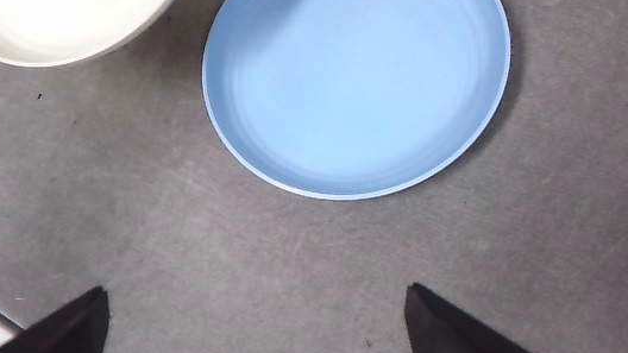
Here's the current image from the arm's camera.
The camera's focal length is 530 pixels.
Prompt: Is the blue plate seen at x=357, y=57 left or right of the gripper, and by how much in centimeters?
Response: 7.0 to the right

Prompt: How far ahead along the tool axis is the blue plate from the TCP in centimeters? Leave out the unit.
Response: 27.7

Prompt: From the hand camera, give the blue plate's vertical offset from the gripper centerline. [centimeters]
Response: 1.2 up

